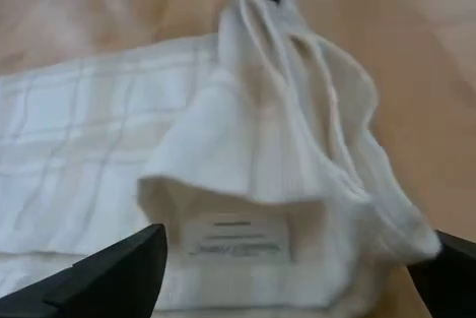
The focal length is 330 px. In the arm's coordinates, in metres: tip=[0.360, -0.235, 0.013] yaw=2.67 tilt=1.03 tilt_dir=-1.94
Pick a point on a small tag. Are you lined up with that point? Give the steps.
Small tag: pixel (234, 239)
Spot straight below the gripper: (288, 262)
Offset right in the image ≈ -0.019 m
Offset up in the image ≈ 0.009 m
Image right, in the arm's axes = (cos(yaw), sin(yaw)) = (cos(2.67), sin(2.67)) = (-0.891, 0.454)
Image up, in the arm's axes = (-sin(yaw), cos(yaw)) = (-0.454, -0.891)
Move = offset right · image right + offset up · image up = -0.019 · (-0.891, 0.454) + 0.009 · (-0.454, -0.891) = (0.013, -0.017) m
New position = tip + move = (0.360, -0.235) + (0.013, -0.017) = (0.373, -0.252) m
Distance to move = √(0.013² + (-0.017)²) = 0.021 m
Lined up (within 0.02 m)? 0.021 ≥ 0.02, so no
